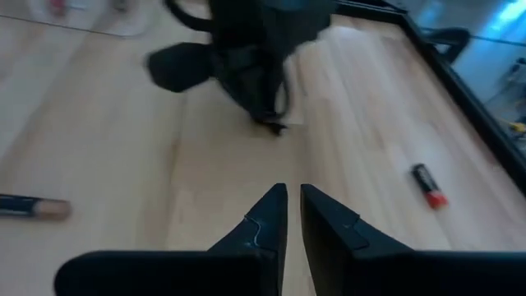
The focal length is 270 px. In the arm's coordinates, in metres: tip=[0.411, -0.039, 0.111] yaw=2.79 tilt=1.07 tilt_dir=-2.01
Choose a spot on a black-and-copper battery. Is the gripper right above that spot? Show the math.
Black-and-copper battery: at (436, 197)
Spot straight below the gripper: (252, 277)
Error right in the image ≈ 0.180 m
Error up in the image ≈ 0.080 m
Image right, in the arm's axes = (cos(yaw), sin(yaw)) = (cos(2.79), sin(2.79)) = (-0.939, 0.344)
Image up, in the arm's axes = (-sin(yaw), cos(yaw)) = (-0.344, -0.939)
Move = error right × image right + error up × image up = 0.180 × (-0.939, 0.344) + 0.080 × (-0.344, -0.939) = (-0.197, -0.013) m
Target = tip + move = (0.411, -0.039) + (-0.197, -0.013) = (0.214, -0.052) m
Distance to move = √((-0.197)² + (-0.013)²) = 0.197 m
Lined up (within 0.02 m)? 0.197 ≥ 0.02, so no
